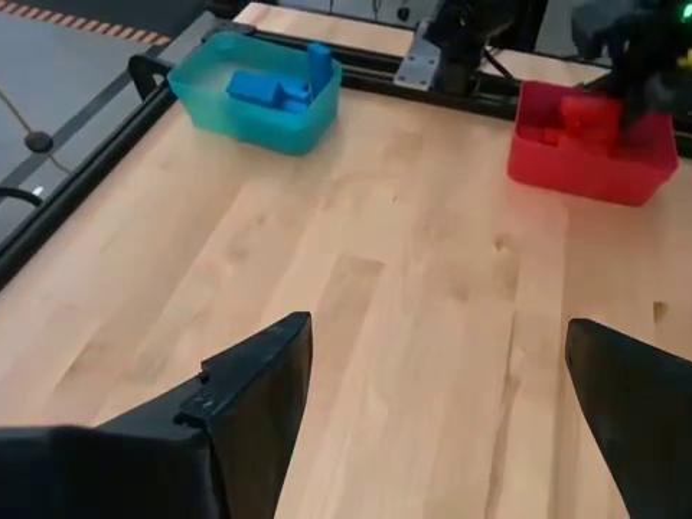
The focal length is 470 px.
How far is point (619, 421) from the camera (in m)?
0.088
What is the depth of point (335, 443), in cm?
39.1
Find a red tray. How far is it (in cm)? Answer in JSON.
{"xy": [570, 156], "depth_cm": 53.3}
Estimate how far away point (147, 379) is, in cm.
41.4
